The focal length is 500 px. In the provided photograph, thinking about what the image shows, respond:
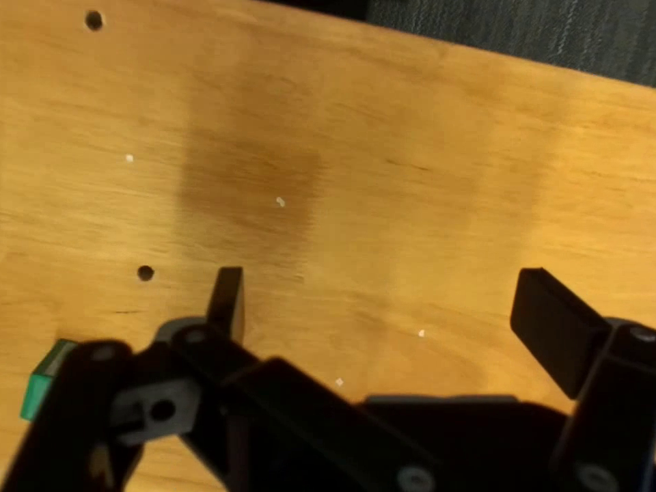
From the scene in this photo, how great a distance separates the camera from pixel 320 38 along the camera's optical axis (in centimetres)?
27.6

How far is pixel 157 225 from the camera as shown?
28.3 cm

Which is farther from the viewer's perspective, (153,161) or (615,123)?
(615,123)

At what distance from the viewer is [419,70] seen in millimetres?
289

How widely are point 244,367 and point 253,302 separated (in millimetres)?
209

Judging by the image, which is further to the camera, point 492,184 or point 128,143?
point 492,184

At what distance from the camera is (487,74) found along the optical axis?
29.6cm

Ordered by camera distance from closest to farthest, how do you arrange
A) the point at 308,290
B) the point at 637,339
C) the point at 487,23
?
the point at 637,339 < the point at 308,290 < the point at 487,23

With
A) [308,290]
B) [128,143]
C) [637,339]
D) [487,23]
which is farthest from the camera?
[487,23]

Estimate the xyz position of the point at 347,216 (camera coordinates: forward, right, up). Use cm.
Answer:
(30.0, 1.1, 1.8)

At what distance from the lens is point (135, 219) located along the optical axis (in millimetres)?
281

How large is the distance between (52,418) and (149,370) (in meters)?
0.025

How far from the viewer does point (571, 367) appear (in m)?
0.135

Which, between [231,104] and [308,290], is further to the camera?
[308,290]

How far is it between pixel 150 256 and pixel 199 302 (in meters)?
0.040

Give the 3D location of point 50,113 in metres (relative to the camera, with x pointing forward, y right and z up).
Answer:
(0.262, -0.150, 0.072)

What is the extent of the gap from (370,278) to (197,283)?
0.105 m

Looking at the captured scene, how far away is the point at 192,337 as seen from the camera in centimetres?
11.1

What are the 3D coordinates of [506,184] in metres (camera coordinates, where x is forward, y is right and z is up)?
(0.311, 0.107, 0.037)

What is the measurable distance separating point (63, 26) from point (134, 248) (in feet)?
0.402

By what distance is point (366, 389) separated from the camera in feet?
1.064

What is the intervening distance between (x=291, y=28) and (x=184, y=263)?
5.72 inches

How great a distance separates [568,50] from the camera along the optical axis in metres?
1.078
